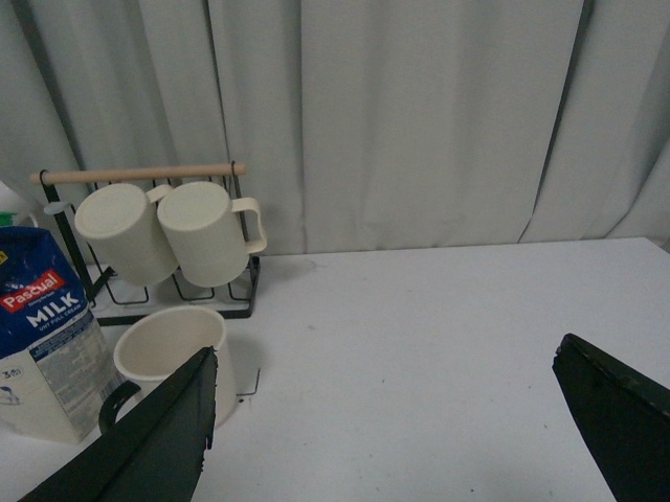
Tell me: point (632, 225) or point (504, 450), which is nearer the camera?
point (504, 450)

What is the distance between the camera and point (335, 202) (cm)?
58.6cm

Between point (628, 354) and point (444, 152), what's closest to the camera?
point (628, 354)

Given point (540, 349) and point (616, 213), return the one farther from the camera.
point (616, 213)

